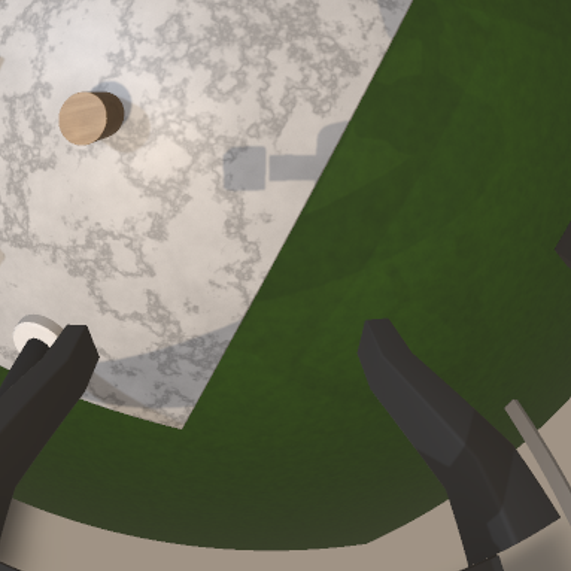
Input: The spot at (266, 397) and the cylinder at (90, 117): which one is nearer to the camera?
Output: the cylinder at (90, 117)
Input: Can you tell me which is farther away, the spot at (301, 345) or the spot at (412, 30)?
Output: the spot at (301, 345)
Input: Report the depth value at the spot at (109, 431).
Output: 159.7 cm
Input: How far are the cylinder at (90, 117) and the spot at (266, 397) from each other?
Output: 151.6 cm
Input: Order the spot at (90, 64) and the spot at (99, 473) by distance to the camera: which is closest?
Output: the spot at (90, 64)
Input: Compute the norm of the vector from the spot at (412, 30) to the spot at (224, 172).
Output: 98.2 cm
Input: What's the depth of the spot at (224, 172) in this frame?
Output: 28.6 cm
Input: I want to know how far the spot at (301, 345) is from the spot at (109, 431).
Output: 126.5 cm
